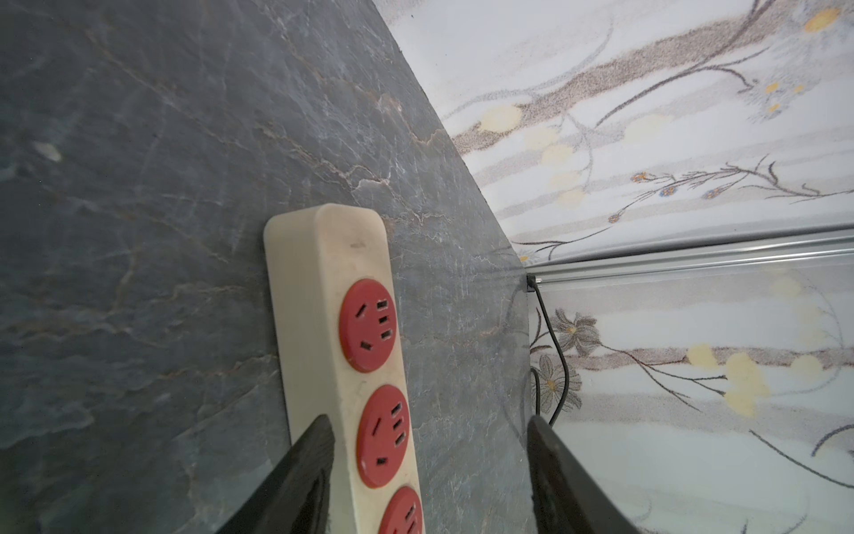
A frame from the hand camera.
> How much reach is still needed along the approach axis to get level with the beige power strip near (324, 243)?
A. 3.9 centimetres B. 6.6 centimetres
A
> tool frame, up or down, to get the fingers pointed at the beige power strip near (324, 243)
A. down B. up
B
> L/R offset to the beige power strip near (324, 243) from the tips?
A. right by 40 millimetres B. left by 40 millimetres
B
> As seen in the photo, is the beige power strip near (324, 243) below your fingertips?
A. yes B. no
B
